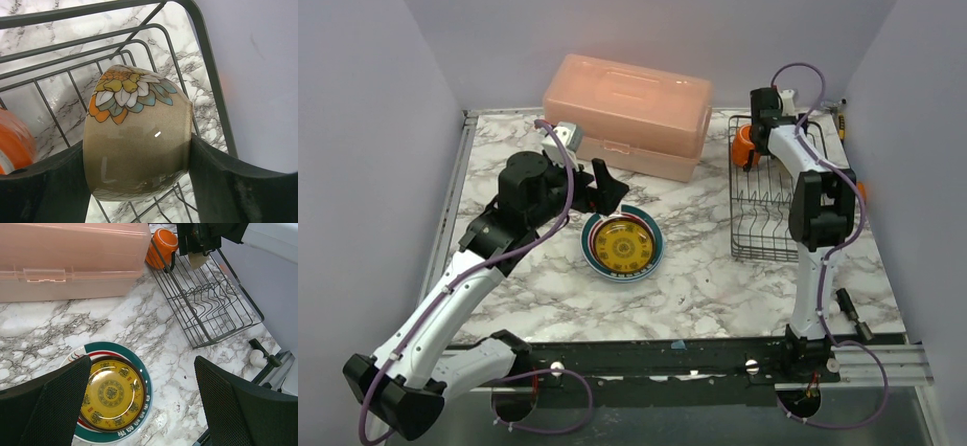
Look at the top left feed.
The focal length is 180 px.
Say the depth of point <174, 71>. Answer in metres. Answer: 0.277 metres.
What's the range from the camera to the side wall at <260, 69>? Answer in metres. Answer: The camera is 0.271 metres from the side wall at <260, 69>.
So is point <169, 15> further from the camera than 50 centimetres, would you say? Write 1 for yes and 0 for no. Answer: 0
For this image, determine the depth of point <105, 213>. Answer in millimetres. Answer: I'd estimate 224 millimetres.
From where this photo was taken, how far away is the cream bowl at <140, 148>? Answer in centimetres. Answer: Roughly 10.1 centimetres.
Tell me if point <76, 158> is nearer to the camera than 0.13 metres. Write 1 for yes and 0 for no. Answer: 1
